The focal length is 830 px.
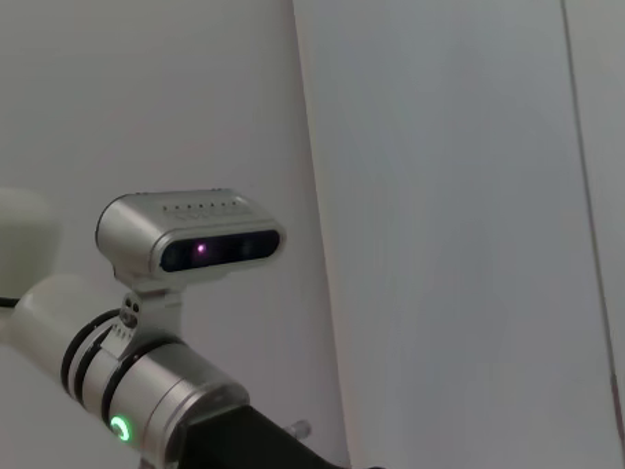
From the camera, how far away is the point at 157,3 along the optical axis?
78.5 cm

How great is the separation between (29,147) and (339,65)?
0.952 feet

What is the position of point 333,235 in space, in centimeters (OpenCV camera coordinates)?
(2.1, 0.1, 84.0)

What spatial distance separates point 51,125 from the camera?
73.4cm

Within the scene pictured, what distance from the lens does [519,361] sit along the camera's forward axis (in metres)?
0.620

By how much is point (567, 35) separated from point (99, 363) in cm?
36.8

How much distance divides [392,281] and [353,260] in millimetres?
65

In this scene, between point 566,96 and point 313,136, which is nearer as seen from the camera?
point 566,96

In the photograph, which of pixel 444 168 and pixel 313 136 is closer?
pixel 444 168

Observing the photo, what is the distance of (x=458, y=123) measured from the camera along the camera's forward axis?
2.156ft

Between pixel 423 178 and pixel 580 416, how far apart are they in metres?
0.236

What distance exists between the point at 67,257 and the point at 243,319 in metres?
0.176

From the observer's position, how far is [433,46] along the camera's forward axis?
2.213ft

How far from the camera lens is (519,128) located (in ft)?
1.958

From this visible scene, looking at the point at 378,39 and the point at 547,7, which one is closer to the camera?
the point at 547,7

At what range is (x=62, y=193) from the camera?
0.737 meters

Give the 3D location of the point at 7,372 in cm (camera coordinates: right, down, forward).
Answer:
(-25.5, 11.5, 71.0)

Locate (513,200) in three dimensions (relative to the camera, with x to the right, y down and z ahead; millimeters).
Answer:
(148, -25, 610)

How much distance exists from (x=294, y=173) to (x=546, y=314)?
0.339 m

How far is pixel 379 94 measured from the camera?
747mm

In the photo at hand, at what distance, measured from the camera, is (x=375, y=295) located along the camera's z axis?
784mm
